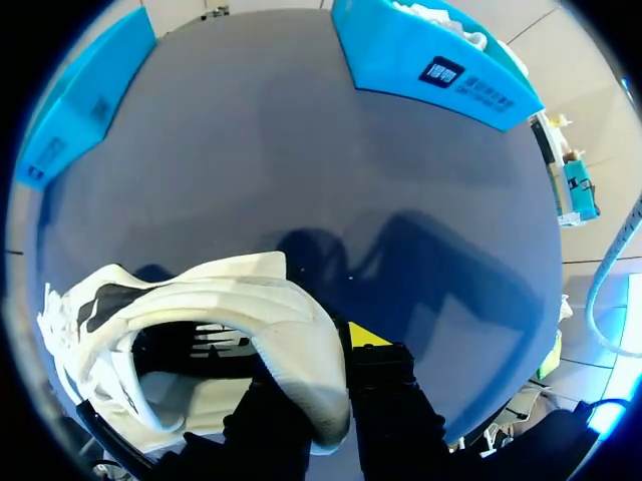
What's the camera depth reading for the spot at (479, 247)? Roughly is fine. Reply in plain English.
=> From the viewpoint of this photo, the spot at (479, 247) is 10 inches away.
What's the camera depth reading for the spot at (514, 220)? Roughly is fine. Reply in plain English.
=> From the viewpoint of this photo, the spot at (514, 220) is 11 inches away.
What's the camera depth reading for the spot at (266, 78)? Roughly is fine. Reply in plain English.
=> From the viewpoint of this photo, the spot at (266, 78) is 8 inches away.
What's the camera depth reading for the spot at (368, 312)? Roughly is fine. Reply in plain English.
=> From the viewpoint of this photo, the spot at (368, 312) is 8 inches away.
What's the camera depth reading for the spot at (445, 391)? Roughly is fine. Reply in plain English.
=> From the viewpoint of this photo, the spot at (445, 391) is 9 inches away.
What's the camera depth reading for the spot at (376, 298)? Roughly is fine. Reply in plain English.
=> From the viewpoint of this photo, the spot at (376, 298) is 8 inches away.
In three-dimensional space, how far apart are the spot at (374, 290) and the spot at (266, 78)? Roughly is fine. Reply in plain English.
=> The vector from the spot at (374, 290) to the spot at (266, 78) has a length of 12 inches.
